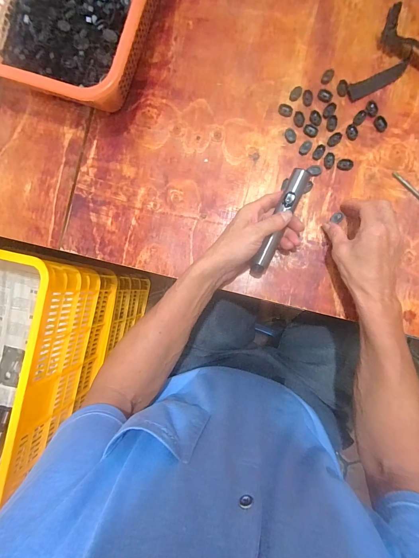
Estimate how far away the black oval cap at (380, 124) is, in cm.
42.1
